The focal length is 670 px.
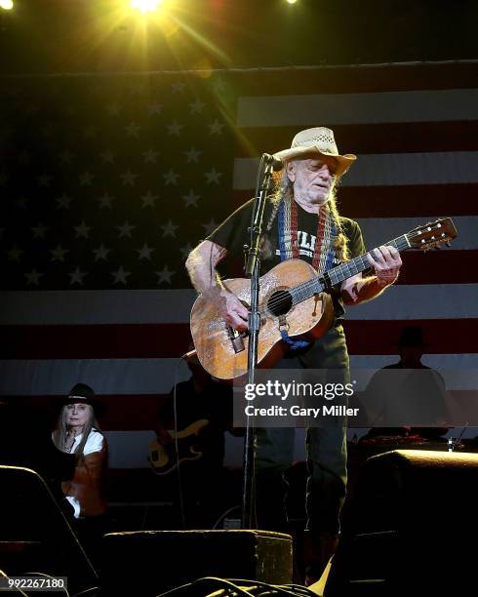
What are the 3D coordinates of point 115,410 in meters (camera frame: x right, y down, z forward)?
(-1.02, 0.92, 5.57)

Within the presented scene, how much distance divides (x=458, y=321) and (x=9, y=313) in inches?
150

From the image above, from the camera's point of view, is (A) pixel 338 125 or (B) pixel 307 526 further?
(A) pixel 338 125

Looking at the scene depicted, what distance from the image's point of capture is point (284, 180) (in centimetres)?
364

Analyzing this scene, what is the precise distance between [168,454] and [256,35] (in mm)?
3663

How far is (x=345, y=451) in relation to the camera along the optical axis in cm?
289

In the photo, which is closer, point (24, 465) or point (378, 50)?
point (24, 465)

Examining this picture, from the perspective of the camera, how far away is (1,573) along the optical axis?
1.36 meters

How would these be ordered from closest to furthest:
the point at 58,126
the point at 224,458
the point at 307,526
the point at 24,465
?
the point at 307,526, the point at 24,465, the point at 224,458, the point at 58,126

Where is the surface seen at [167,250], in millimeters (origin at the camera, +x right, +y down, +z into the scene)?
(-635, -428, 5965)

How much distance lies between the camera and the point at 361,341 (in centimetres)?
545

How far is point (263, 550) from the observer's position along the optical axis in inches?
55.4

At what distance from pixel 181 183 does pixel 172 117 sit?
0.70 meters

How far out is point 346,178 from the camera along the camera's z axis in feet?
19.4

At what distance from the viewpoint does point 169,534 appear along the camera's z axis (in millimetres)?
1412

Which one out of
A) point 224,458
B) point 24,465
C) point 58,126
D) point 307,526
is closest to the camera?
point 307,526

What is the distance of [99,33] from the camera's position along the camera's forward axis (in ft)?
19.5

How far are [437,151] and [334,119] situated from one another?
967mm

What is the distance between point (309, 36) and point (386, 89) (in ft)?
2.78

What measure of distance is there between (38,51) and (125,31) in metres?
0.91

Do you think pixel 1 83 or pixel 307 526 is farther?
pixel 1 83

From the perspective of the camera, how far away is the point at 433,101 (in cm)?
600

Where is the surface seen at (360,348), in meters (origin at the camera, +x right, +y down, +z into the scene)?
(0.98, 0.41, 5.43)
